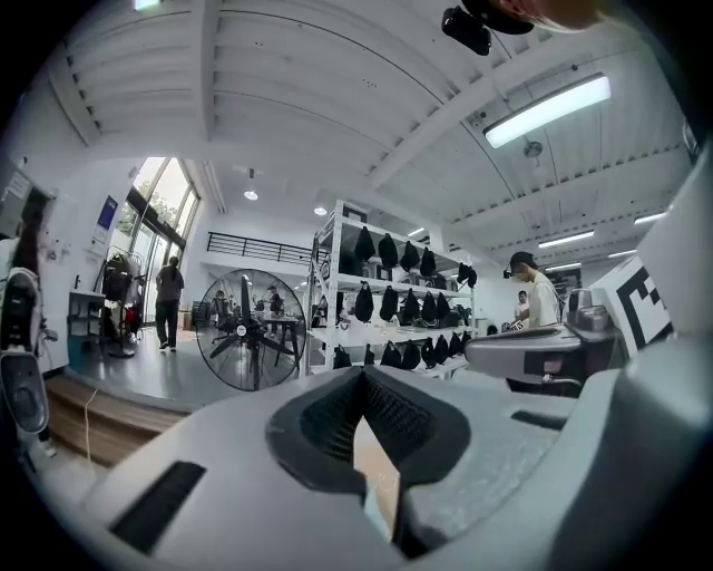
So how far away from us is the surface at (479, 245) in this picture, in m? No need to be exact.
The depth of the surface at (479, 245) is 3.5 m.
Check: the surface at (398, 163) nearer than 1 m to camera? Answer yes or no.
No.
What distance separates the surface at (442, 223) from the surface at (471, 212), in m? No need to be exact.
The direct distance between the surface at (442, 223) and the surface at (471, 212) works out to 0.6 m.
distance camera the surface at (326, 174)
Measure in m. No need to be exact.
Relative to the camera, the surface at (326, 174) sits at a depth of 1.7 m.
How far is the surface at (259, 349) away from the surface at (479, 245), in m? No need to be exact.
The direct distance between the surface at (259, 349) and the surface at (479, 245) works out to 4.6 m.
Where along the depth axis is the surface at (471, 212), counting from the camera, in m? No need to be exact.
The estimated depth of the surface at (471, 212) from the camera is 2.5 m.
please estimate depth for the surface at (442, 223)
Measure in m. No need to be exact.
The camera depth at the surface at (442, 223) is 2.7 m.
